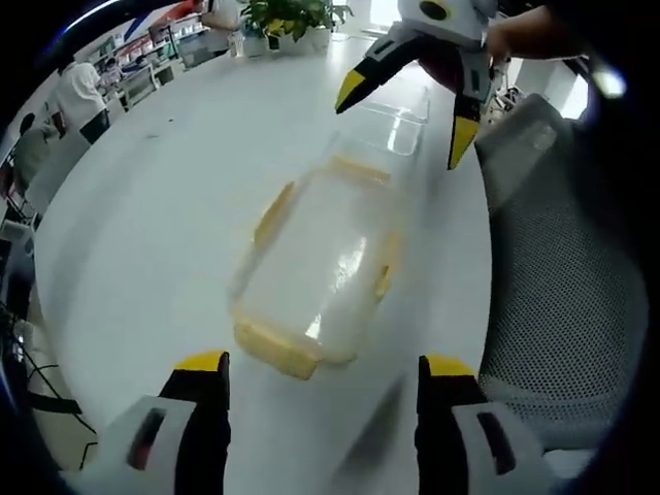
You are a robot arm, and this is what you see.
The range from the camera to the point at [244, 341] is 0.15 m.
The point at [244, 341] and the point at [352, 268] are 0.10 m apart.
The estimated distance from the point at [154, 343] to the point at [231, 307] is 0.09 m.
The point at [231, 307] is at a depth of 0.16 m.
The camera is separated from the point at [154, 343] by 0.14 m.
